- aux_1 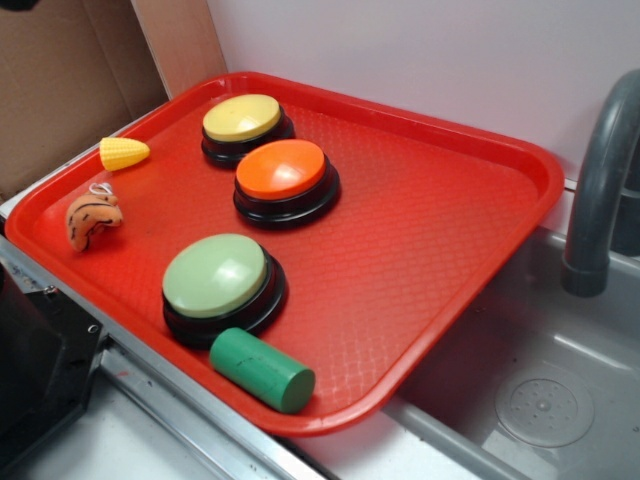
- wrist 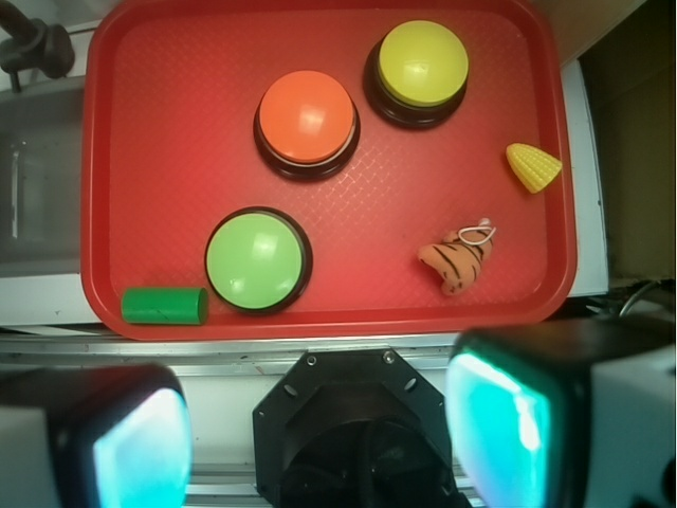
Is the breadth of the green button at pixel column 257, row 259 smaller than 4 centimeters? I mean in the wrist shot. No
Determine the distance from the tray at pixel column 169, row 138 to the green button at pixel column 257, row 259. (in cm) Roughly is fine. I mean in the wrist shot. Roughly 14 centimeters
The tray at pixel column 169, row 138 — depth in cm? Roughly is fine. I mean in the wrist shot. Roughly 29 centimeters
